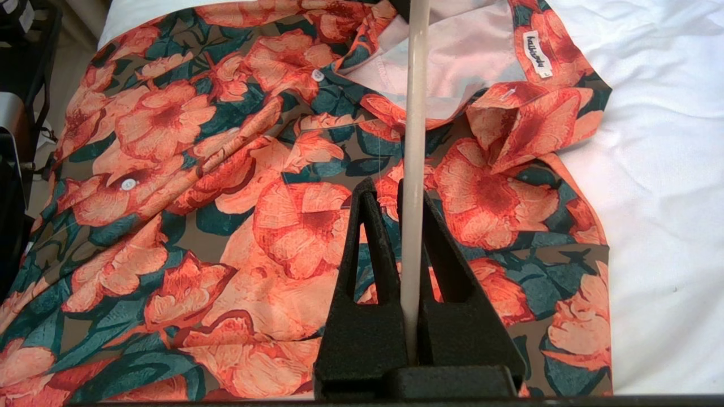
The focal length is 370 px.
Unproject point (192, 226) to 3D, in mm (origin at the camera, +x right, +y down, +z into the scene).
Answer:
(-143, 18, 306)

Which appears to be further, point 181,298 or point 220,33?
point 220,33

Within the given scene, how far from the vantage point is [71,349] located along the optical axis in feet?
0.853

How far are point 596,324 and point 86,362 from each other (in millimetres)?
327

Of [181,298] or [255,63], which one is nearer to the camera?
[181,298]

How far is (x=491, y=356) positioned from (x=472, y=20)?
1.215ft

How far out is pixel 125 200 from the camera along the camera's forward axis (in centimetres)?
32.4

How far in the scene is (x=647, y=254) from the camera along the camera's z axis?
0.243 meters

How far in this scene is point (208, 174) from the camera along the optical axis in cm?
31.4

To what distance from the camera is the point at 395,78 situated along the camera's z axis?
359mm

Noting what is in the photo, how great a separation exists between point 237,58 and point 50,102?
31.4 cm

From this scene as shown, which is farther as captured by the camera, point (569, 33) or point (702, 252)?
point (569, 33)

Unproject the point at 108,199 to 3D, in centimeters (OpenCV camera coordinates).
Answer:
(-22.9, -0.5, 32.7)

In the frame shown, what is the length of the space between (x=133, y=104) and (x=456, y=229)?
1.193 feet

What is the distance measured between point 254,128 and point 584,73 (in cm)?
29.3

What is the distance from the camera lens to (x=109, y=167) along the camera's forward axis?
0.350 meters

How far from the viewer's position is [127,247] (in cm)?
28.2

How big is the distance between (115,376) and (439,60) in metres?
0.363

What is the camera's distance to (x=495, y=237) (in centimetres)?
26.2

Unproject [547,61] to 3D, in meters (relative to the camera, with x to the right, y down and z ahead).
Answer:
(0.174, -0.136, 0.343)

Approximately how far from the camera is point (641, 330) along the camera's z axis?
0.716ft
